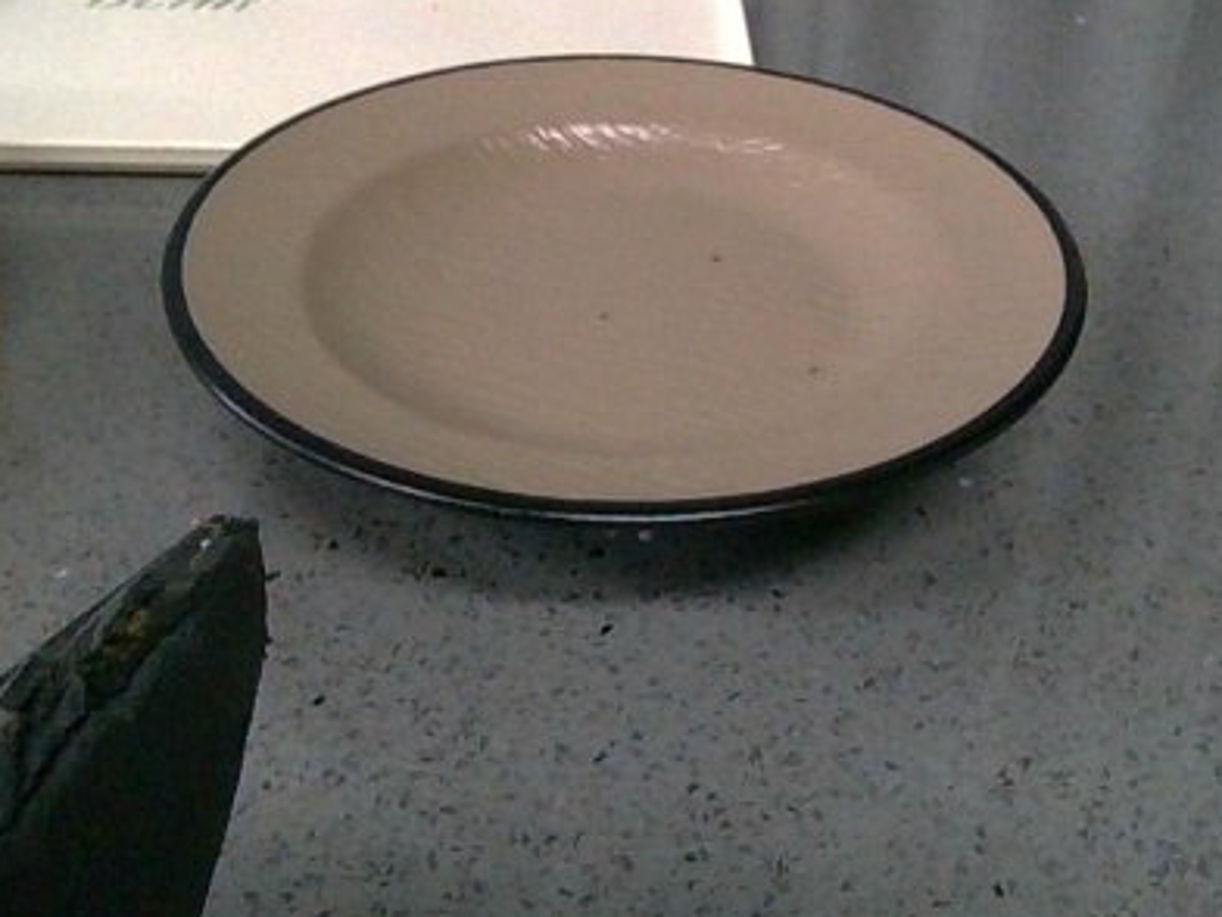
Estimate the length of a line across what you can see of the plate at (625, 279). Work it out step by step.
Physical span ≈ 21.1 cm
Opposite edges: (163, 291), (1086, 291)
Span in the image = 1086 - 163 = 923 px
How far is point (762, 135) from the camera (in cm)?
38.2
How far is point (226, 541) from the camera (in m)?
0.094
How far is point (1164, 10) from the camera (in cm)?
64.4
